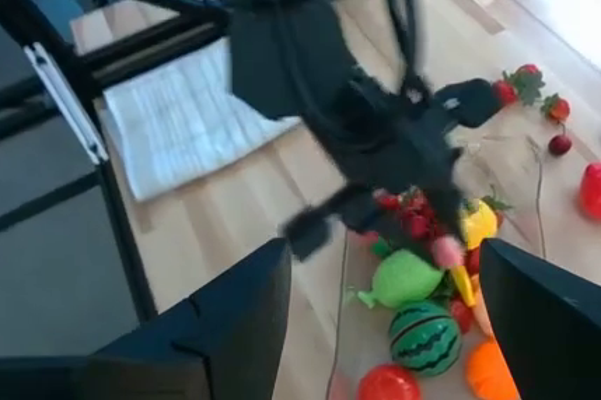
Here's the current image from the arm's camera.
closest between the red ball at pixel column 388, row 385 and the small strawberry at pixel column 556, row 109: the red ball
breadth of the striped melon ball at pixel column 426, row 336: 6 centimeters
